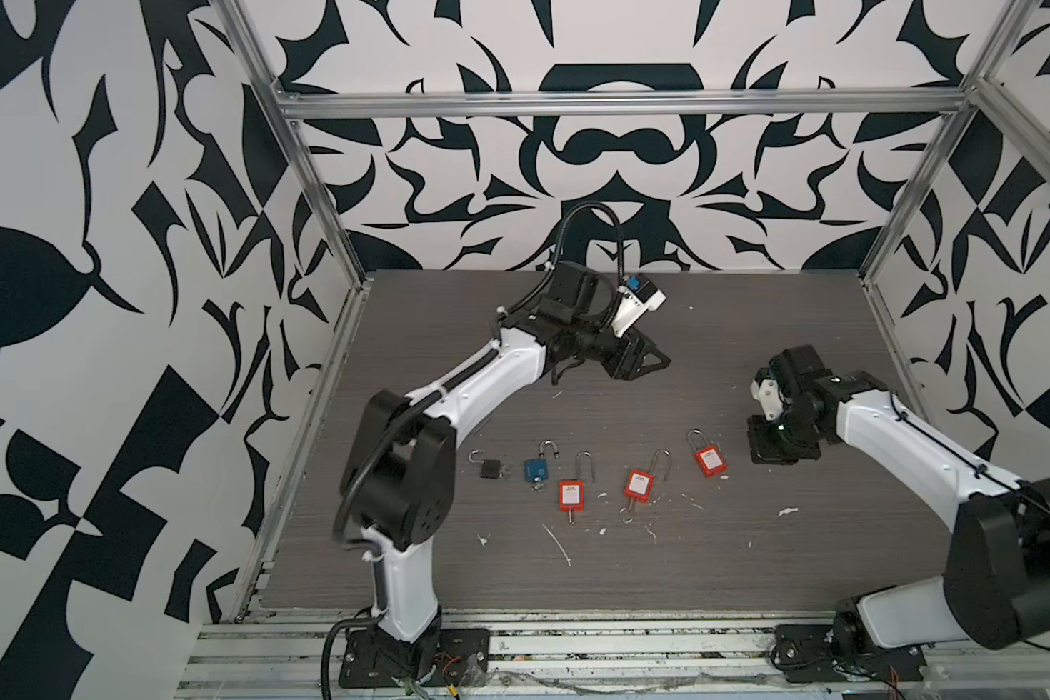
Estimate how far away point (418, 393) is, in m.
0.53
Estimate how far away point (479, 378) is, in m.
0.57
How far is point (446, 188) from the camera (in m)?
1.12
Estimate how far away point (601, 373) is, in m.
0.80
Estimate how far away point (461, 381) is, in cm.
55.9
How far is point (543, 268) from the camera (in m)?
1.28
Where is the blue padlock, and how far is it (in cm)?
(538, 468), 92.7 cm
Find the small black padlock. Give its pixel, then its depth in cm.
(487, 468), 94.0 cm
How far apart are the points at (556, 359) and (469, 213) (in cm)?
59.9
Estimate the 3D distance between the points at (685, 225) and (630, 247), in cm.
13.2
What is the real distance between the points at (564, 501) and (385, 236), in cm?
72.9
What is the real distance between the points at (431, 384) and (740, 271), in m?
0.92
